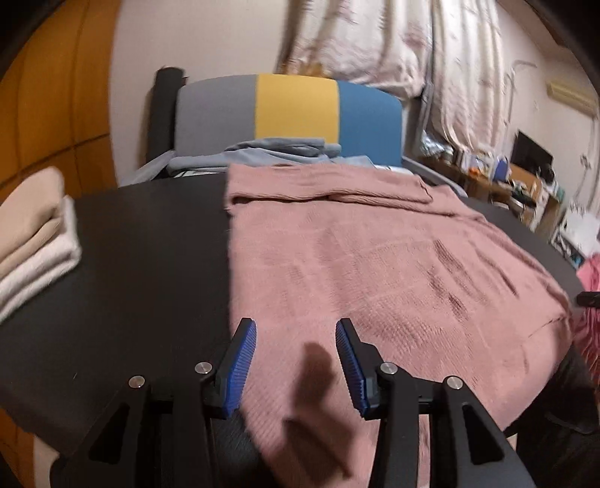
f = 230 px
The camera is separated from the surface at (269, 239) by 251 millimeters.
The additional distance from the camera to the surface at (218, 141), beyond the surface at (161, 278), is 682 millimeters.
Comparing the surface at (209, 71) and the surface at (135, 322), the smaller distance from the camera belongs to the surface at (135, 322).
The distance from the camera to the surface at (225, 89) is 806 millimeters.
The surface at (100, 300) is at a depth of 174 millimeters.
